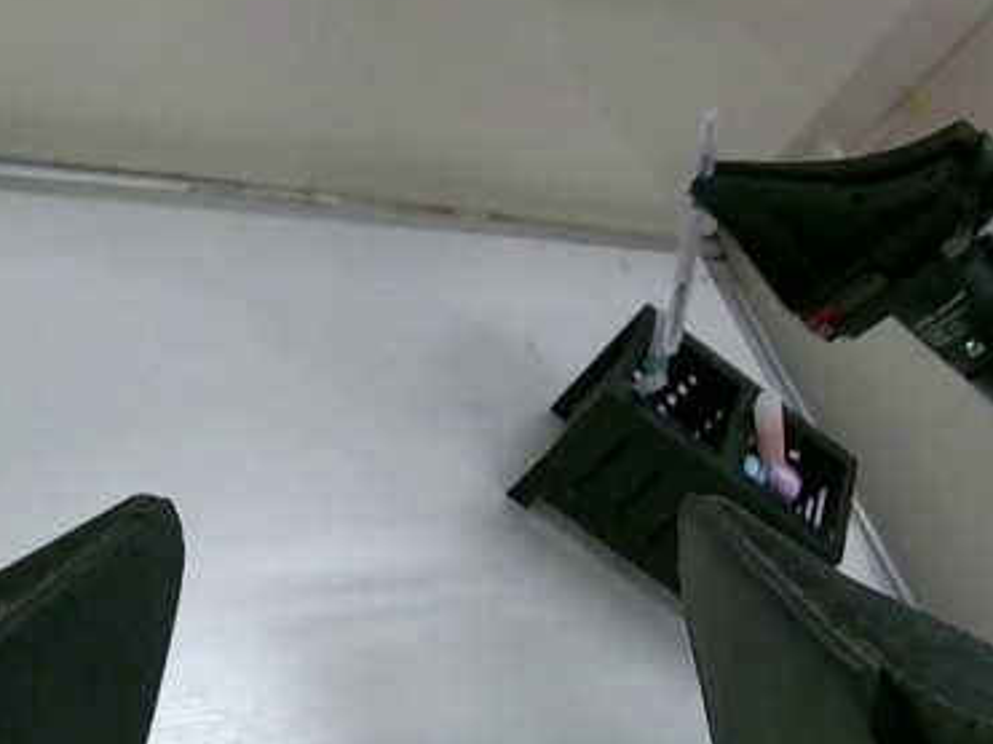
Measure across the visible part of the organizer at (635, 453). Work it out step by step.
Physical span ~ 13.7 cm
Opposite edges: (637, 565), (754, 402)
Span in pixels = sqrt((754 - 637)**2 + (565 - 402)**2) = 201 px
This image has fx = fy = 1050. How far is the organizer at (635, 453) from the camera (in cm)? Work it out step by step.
Depth = focal length * physical span / span in pixels = 1050 * 13.7 / 201 = 71.6 cm
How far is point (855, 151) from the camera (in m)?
1.09
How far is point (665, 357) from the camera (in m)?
0.70
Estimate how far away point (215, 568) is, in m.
0.60
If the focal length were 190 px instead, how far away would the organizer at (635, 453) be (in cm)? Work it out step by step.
Depth = focal length * physical span / span in pixels = 190 * 13.7 / 201 = 13.0 cm
